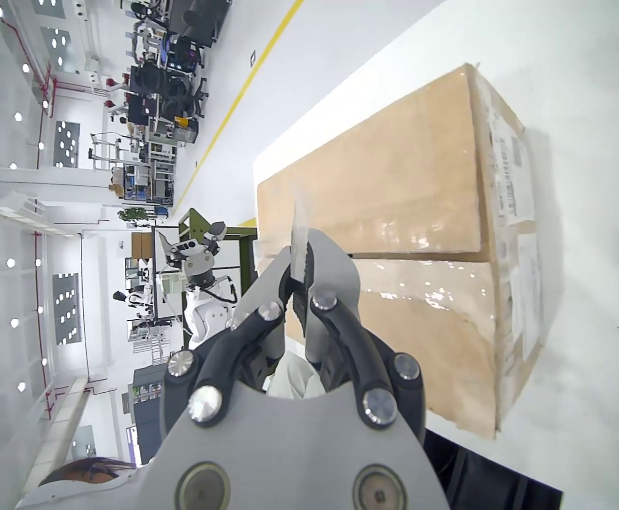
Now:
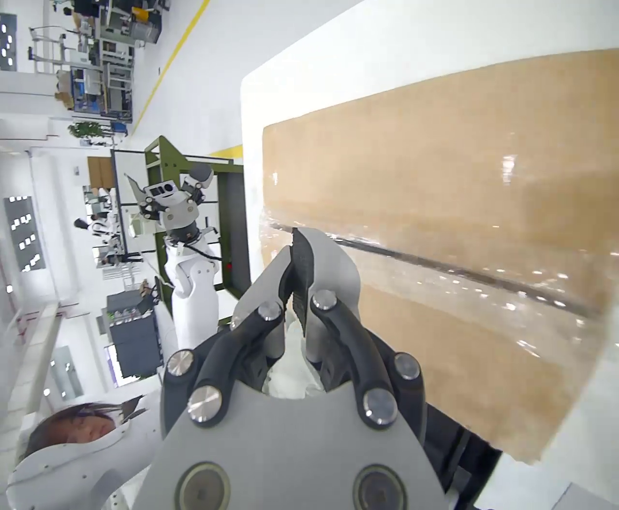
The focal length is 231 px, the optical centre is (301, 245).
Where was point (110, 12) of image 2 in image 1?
[158, 121]
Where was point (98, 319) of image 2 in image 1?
[124, 396]
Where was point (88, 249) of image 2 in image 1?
[123, 322]
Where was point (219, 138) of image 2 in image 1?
[244, 212]
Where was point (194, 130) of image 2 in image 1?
[223, 207]
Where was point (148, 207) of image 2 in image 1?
[172, 257]
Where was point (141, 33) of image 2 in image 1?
[182, 136]
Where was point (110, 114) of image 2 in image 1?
[154, 201]
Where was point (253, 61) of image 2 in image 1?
[270, 148]
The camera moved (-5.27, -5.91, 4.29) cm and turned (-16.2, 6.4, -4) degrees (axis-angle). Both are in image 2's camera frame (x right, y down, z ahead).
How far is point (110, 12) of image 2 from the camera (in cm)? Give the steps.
In image 1: (158, 121)
Lens distortion: too large to triangulate
Estimated depth ≈ 291.6 cm
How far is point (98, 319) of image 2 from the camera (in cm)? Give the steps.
In image 1: (124, 396)
Lens distortion: too large to triangulate
Estimated depth ≈ 508.2 cm
